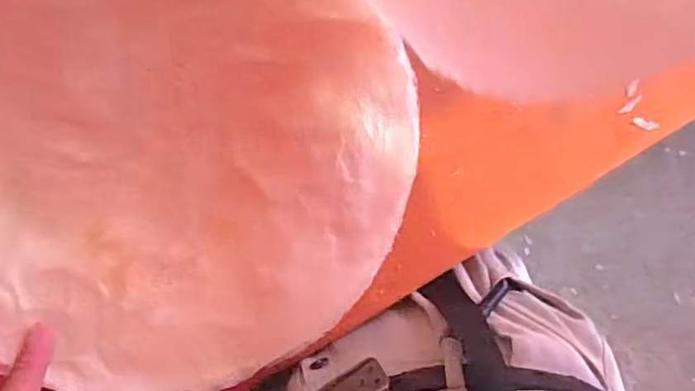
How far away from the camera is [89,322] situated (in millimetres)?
398

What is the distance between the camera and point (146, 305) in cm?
41.4

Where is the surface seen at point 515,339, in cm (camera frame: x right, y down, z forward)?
(10.8, 9.5, 39.9)

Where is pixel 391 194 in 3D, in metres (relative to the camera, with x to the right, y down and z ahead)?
(0.030, 0.000, 0.432)

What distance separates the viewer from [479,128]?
449 millimetres

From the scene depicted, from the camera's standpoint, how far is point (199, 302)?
42.7 centimetres

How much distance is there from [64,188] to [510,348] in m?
0.32

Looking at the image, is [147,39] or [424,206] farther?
[424,206]

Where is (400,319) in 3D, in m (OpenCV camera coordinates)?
(0.039, 0.097, 0.465)

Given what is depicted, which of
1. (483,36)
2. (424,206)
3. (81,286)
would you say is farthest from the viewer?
(424,206)

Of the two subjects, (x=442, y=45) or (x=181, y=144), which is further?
(x=181, y=144)

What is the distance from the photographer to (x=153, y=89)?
41.5 cm

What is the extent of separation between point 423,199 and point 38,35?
30.4 cm

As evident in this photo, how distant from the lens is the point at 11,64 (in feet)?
1.30

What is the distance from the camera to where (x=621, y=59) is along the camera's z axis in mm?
294

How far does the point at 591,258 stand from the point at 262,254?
3.422ft

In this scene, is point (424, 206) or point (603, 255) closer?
point (424, 206)

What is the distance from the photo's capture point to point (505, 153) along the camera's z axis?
1.488ft

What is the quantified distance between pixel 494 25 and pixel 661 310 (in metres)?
1.15

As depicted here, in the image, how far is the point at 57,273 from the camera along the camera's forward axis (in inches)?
15.49

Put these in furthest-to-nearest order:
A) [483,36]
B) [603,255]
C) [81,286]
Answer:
1. [603,255]
2. [81,286]
3. [483,36]

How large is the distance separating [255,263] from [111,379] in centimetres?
12.9

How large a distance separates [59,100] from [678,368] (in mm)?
1336
